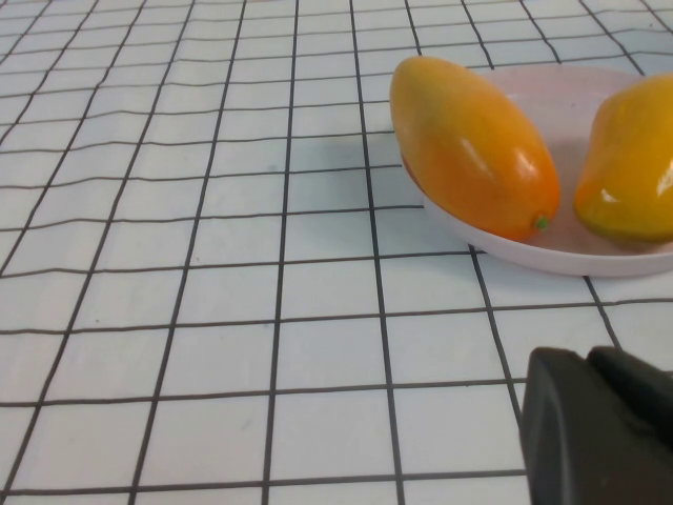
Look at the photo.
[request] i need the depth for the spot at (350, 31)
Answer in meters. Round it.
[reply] 0.51
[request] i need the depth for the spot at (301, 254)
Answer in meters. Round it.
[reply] 0.32
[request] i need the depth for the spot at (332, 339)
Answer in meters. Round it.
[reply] 0.28
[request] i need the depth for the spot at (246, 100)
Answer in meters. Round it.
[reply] 0.44
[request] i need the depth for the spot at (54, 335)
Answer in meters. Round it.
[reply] 0.29
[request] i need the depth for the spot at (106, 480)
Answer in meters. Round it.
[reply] 0.24
